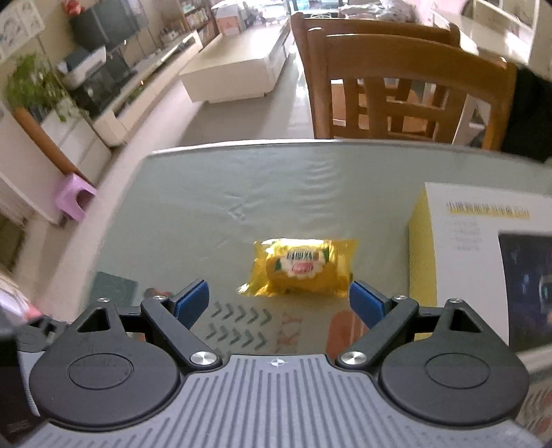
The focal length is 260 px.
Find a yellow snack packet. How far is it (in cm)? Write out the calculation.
Pixel: (286, 265)
Edges: (253, 267), (350, 269)
Apparent size = √((350 − 253)² + (269 − 267)²) = 97 px
Physical size ≈ 9.7 cm
Depth = focal length × physical size ÷ apparent size = 260 × 9.7 ÷ 97 = 26.0 cm
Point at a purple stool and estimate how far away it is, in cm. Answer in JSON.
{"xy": [75, 192], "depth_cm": 154.7}
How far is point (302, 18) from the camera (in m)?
0.46
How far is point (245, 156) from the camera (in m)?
0.39
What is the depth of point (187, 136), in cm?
178.7
